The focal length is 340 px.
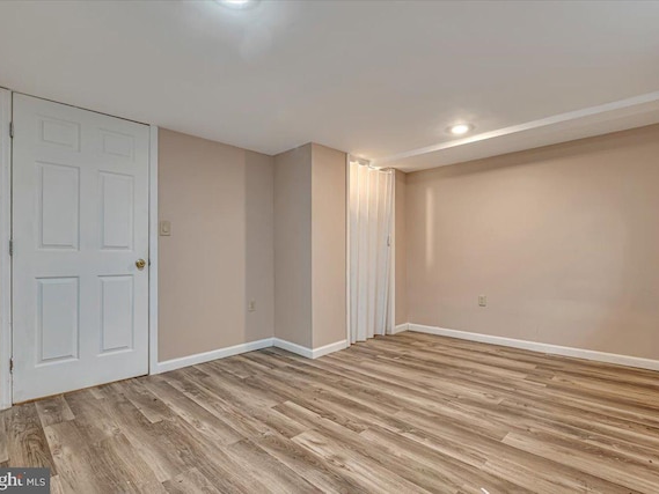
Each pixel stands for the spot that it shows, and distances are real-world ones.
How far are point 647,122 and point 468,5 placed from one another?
2518mm

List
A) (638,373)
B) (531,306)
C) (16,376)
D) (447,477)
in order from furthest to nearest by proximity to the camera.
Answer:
(531,306) → (638,373) → (16,376) → (447,477)

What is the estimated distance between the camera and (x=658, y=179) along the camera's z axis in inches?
115

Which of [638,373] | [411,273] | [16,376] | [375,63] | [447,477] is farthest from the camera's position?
[411,273]

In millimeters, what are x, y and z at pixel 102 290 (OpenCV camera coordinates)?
(-1832, 356, 2789)

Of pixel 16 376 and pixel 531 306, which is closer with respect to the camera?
pixel 16 376

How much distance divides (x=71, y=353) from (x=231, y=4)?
8.83 feet

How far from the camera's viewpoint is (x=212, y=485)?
158cm

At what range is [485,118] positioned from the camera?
2856 millimetres

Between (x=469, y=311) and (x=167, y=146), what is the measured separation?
377 centimetres

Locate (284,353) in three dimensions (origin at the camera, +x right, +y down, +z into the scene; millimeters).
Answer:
(-479, 1142, 3628)

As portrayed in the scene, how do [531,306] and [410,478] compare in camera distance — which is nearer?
[410,478]

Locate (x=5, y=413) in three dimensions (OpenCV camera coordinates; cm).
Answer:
(-213, 110, 229)

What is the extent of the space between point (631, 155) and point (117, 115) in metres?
4.56

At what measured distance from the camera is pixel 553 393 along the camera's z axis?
98.3 inches

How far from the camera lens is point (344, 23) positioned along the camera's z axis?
5.52 ft

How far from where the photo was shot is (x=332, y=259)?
373 centimetres

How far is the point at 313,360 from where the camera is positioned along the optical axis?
134 inches

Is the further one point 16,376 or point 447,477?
point 16,376

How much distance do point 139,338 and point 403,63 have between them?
2977 millimetres

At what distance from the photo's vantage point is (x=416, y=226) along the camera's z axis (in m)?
4.59

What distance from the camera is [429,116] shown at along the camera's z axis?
281 centimetres

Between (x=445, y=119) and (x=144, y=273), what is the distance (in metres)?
2.95
